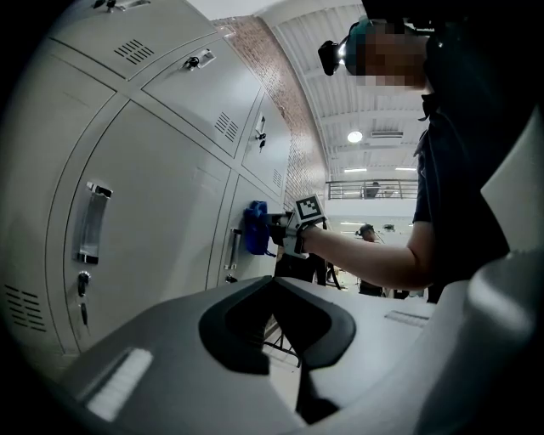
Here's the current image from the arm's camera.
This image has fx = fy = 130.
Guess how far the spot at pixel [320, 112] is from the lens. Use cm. Approximately 357.2 cm
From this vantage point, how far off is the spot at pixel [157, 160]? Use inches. Approximately 6.4 in
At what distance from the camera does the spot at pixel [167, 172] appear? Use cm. Approximately 18.0 cm
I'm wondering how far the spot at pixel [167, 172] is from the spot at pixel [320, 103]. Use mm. Approximately 5058 mm
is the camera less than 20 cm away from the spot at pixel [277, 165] No
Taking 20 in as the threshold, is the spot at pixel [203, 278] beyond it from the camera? No
